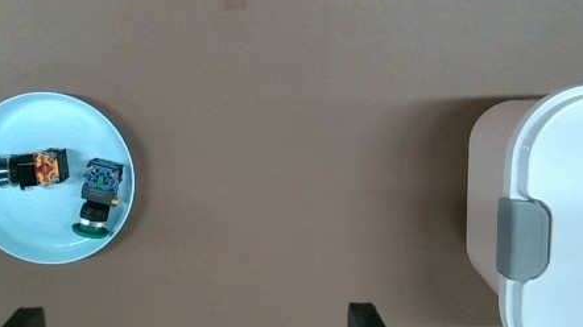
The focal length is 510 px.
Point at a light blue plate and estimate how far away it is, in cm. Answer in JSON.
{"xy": [27, 224], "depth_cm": 55.5}
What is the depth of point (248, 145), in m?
0.545
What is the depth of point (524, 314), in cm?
40.1
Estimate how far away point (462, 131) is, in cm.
54.0
